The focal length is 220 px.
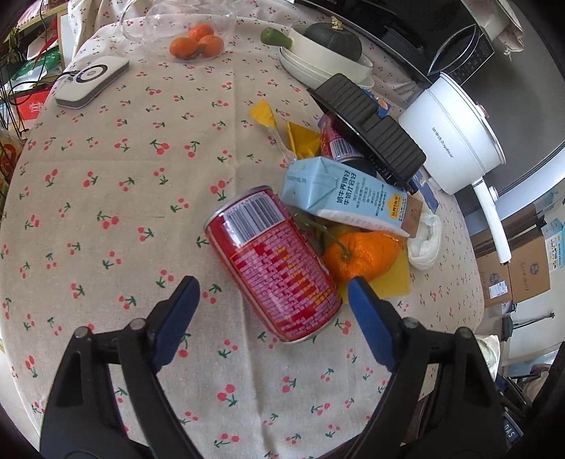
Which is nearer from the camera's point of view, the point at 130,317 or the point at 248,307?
the point at 130,317

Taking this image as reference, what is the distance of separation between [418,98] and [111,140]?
1.682ft

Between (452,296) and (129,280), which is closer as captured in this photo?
(129,280)

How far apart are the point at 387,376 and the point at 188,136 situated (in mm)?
300

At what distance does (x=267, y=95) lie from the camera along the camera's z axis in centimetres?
24.0

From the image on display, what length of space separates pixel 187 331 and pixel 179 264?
0.044 metres

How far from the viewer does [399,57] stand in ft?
0.998

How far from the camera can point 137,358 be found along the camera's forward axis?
50 millimetres

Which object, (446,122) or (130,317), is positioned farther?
(446,122)

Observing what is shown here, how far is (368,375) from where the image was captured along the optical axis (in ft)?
0.485

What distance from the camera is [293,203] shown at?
5.62 inches

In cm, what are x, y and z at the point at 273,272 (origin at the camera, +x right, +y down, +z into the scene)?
(0.0, 2.5, 10.7)

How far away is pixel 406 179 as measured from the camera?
13.7 centimetres

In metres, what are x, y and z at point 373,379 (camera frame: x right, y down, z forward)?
(0.093, 0.147, 0.147)

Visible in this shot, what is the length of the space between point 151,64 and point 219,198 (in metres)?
0.220

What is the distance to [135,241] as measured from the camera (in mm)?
124

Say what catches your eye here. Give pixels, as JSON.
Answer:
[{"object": "clear glass jug", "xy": [184, 17]}]

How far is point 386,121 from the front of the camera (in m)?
0.135
